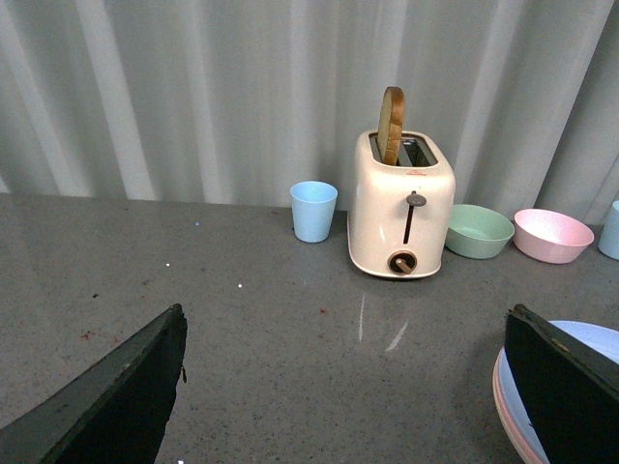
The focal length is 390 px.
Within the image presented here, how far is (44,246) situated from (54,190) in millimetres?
215

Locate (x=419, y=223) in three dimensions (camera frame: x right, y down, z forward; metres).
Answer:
(0.144, -0.018, 0.505)

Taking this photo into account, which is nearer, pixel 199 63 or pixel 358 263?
pixel 358 263

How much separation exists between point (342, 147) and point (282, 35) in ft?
0.705

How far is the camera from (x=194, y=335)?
46.4 centimetres

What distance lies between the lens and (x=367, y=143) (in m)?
0.602

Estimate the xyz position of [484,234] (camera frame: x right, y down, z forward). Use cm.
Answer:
(31.3, -0.6, 68.8)

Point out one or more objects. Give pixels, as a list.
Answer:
- light blue plate (593, 338)

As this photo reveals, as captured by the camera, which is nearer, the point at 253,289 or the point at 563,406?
the point at 563,406

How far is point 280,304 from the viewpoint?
51.8 centimetres

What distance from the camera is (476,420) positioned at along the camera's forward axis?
381mm

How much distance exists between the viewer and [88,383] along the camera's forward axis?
0.069m

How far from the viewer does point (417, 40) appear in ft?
2.006

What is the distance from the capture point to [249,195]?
772mm

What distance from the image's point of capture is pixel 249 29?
0.609 meters

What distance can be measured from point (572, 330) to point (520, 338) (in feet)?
1.378

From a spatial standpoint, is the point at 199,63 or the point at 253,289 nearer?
the point at 253,289

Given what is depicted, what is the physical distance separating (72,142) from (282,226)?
422 millimetres
